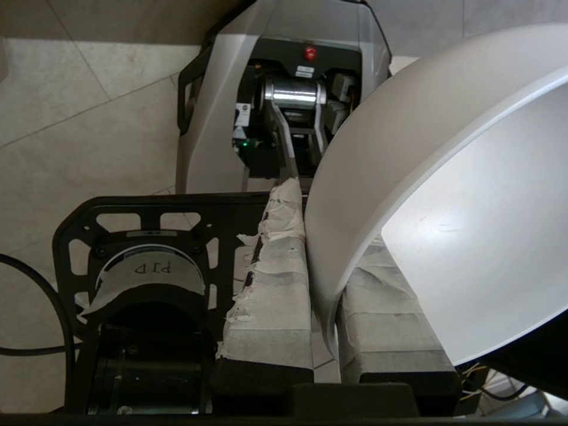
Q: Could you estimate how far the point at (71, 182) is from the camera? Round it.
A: around 45 inches
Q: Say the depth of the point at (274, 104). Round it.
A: around 37 inches
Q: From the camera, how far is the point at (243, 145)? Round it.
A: around 41 inches
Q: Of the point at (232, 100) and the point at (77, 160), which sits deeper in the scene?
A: the point at (77, 160)
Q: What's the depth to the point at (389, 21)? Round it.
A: around 43 inches
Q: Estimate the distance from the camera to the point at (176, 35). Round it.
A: around 39 inches
